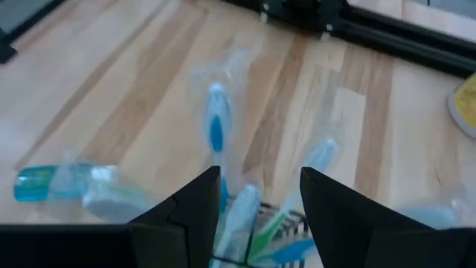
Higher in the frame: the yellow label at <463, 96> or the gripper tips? In the frame, the yellow label at <463, 96> appears higher than the gripper tips.
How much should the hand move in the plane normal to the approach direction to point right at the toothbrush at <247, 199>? It's 0.5 centimeters left and 3.5 centimeters down.
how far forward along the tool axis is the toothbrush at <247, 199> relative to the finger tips 3.2 centimeters forward.
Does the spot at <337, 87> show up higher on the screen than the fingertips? Yes.
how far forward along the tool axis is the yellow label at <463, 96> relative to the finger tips 23.6 centimeters forward.
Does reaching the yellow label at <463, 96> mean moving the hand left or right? Confirmed: right.
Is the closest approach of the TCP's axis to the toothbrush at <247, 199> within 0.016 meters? No.
